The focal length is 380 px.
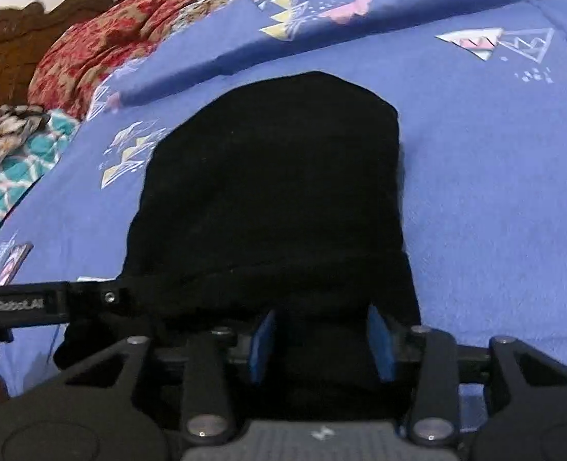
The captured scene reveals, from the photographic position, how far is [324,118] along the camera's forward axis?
0.625 feet

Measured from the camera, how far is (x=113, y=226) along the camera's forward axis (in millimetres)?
387

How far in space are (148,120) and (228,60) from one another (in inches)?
6.97

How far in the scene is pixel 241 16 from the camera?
0.615 meters

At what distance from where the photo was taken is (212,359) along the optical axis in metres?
0.080

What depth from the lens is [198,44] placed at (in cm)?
66.5

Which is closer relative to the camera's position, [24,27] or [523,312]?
[523,312]

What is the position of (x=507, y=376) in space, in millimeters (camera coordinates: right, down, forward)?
(46, 31, 65)

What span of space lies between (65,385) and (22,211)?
29.64 inches

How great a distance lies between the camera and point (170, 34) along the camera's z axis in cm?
82.1

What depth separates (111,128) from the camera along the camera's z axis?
73.6cm

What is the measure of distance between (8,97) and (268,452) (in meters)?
1.396

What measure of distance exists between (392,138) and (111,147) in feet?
1.890

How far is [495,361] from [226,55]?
0.636 m

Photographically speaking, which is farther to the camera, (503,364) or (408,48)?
(408,48)

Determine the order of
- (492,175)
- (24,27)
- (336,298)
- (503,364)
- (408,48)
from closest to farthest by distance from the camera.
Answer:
(503,364), (336,298), (492,175), (408,48), (24,27)

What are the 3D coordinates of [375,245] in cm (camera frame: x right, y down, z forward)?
(3.7, 0.6, 15.3)

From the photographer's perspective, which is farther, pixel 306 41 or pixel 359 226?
pixel 306 41

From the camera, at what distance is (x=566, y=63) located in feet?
0.831

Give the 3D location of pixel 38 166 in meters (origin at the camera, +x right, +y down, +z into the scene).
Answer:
(-0.595, -0.149, 0.774)

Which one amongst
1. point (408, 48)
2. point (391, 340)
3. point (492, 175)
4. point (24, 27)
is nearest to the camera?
point (391, 340)

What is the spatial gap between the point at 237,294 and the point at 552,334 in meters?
0.134

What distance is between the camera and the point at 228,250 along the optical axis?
0.171 m
